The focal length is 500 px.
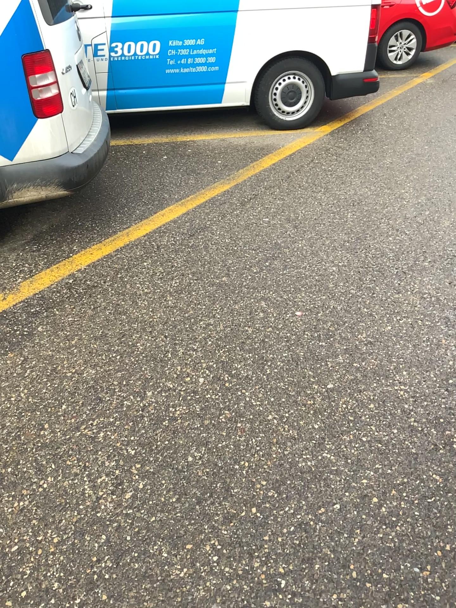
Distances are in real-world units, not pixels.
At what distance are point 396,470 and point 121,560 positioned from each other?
3.04ft

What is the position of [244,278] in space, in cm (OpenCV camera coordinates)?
(10, -11, 276)

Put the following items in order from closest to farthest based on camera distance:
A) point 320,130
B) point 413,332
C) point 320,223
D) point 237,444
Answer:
point 237,444 < point 413,332 < point 320,223 < point 320,130

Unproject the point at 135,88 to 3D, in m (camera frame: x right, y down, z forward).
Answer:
(-0.82, -1.88, 4.54)

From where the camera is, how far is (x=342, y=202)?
141 inches

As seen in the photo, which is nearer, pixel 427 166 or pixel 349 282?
pixel 349 282

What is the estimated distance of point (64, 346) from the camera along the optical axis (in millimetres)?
2285

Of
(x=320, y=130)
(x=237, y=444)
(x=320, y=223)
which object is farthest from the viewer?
(x=320, y=130)

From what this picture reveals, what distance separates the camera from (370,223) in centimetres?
329

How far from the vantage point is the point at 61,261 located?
2.94 m

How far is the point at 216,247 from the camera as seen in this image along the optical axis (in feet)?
10.0

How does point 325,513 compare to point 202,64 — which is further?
point 202,64

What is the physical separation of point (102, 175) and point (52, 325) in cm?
195

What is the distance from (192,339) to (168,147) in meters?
2.82

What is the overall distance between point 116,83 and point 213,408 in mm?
3576

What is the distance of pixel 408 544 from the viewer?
149cm

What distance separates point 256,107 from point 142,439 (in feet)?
12.8

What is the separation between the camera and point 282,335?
2.34 meters

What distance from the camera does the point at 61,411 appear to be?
196 centimetres

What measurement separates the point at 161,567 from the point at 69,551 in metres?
0.29

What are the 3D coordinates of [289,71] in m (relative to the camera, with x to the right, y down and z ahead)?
(0.59, -2.13, 4.75)

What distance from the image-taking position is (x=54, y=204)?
359 cm
